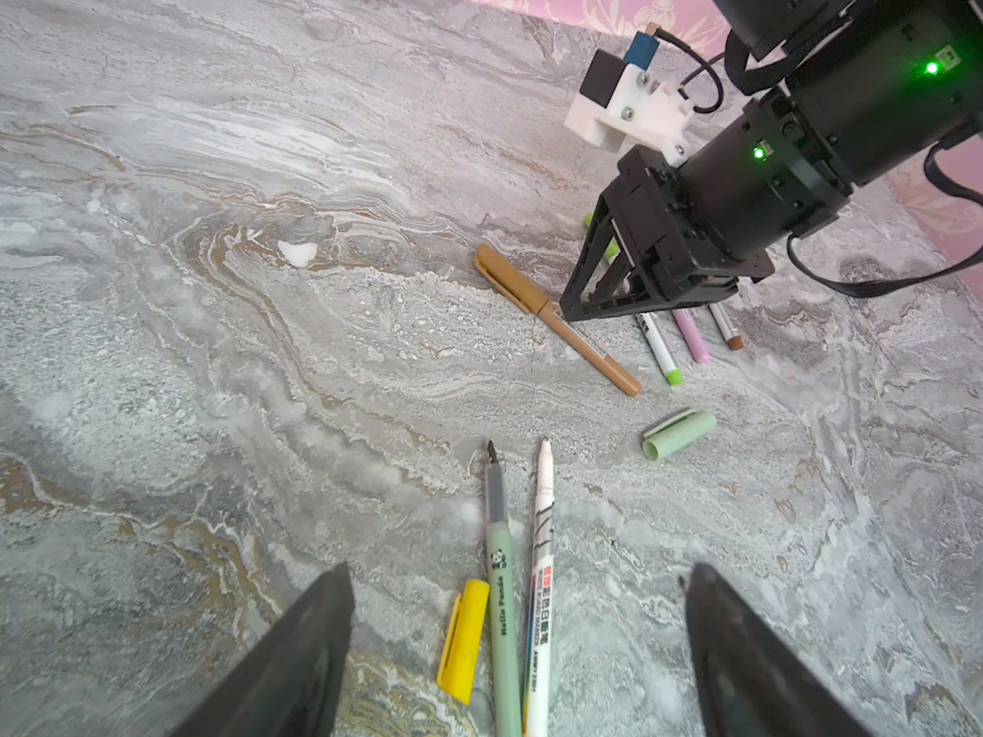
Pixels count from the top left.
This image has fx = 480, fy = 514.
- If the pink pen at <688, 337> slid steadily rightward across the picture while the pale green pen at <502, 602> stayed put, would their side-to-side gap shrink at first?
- No
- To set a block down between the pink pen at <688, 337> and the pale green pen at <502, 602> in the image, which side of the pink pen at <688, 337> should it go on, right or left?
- Left
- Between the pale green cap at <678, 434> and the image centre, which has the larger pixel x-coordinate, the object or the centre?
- The object
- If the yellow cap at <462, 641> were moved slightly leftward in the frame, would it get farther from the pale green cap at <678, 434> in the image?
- Yes
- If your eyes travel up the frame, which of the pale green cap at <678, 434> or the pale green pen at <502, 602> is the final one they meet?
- The pale green cap
